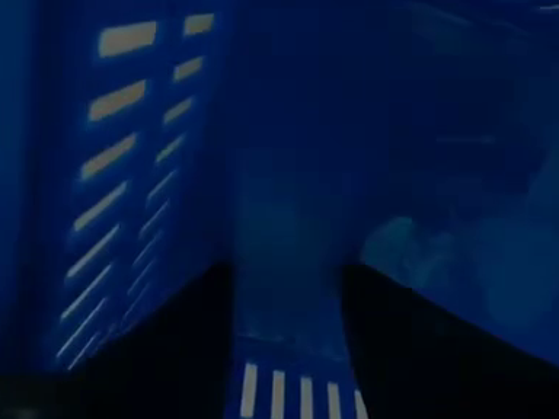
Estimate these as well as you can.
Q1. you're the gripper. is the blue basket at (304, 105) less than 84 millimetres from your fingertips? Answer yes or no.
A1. Yes.

